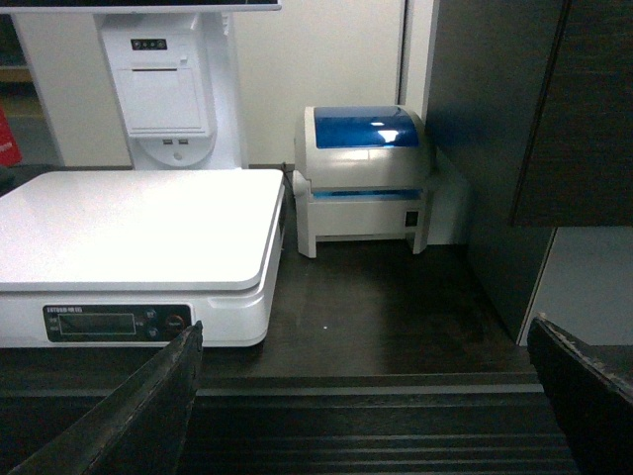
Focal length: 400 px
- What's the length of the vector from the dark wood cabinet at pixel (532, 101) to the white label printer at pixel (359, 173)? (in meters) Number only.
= 0.256
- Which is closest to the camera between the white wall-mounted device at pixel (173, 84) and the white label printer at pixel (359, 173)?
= white label printer
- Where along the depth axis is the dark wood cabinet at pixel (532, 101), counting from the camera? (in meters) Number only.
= 0.237
